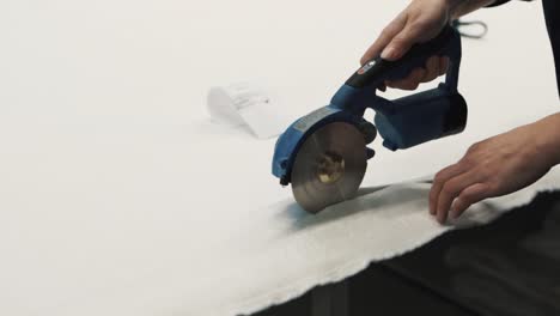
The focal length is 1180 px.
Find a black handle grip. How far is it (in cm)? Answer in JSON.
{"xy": [412, 61], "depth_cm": 144.7}
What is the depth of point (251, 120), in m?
1.709
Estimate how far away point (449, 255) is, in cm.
146.2
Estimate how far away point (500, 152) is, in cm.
141.1
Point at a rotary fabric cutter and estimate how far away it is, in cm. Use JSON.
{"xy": [348, 134], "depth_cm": 140.3}
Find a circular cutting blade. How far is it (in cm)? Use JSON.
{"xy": [329, 166], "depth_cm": 140.6}
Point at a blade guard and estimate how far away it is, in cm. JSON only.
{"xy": [302, 135], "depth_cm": 135.2}
